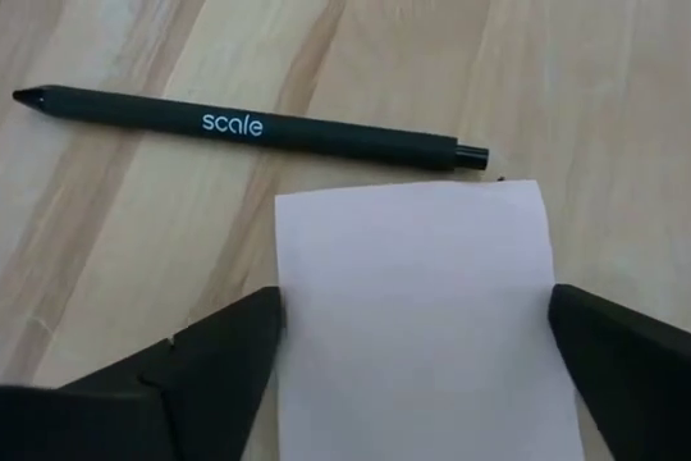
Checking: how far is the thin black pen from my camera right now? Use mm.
The camera is 110 millimeters from the thin black pen.
